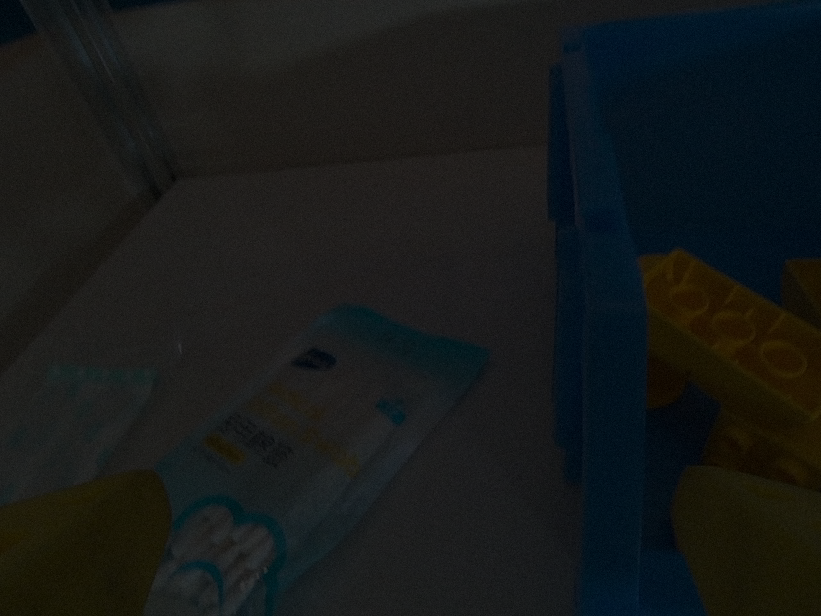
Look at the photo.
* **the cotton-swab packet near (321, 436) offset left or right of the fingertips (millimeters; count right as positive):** -39
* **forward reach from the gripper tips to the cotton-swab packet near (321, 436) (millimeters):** 92
